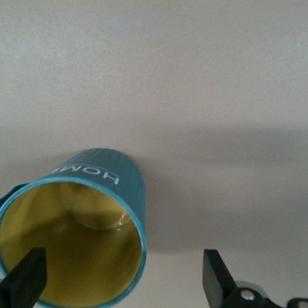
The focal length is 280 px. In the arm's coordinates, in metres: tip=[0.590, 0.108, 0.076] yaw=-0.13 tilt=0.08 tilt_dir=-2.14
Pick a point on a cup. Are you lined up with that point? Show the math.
Cup: pixel (76, 229)
Where the gripper would land: (135, 206)
Error right in the picture ~ -0.051 m
Error up in the picture ~ -0.018 m
Picture right, in the arm's axes = (cos(yaw), sin(yaw)) = (cos(-0.13), sin(-0.13)) = (0.992, -0.130)
Picture up, in the arm's axes = (-sin(yaw), cos(yaw)) = (0.130, 0.992)
Move = error right * picture right + error up * picture up = -0.051 * (0.992, -0.130) + (-0.018) * (0.130, 0.992) = (-0.053, -0.011) m
Goal = tip + move = (0.590, 0.108) + (-0.053, -0.011) = (0.537, 0.097) m
Length of the move = sqrt((-0.053)**2 + (-0.011)**2) = 0.054 m
Lined up (within 0.02 m)? 0.054 >= 0.02, so no
